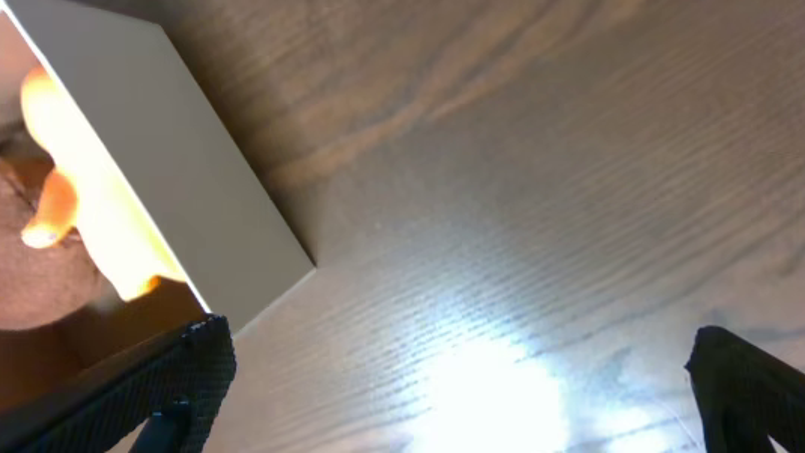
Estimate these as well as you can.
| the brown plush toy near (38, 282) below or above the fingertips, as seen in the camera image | above |
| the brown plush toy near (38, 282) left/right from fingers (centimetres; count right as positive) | -23.2 |
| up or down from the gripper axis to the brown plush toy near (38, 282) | down |
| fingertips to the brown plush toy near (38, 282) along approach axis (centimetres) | 14.5 |
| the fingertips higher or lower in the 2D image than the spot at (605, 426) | higher |
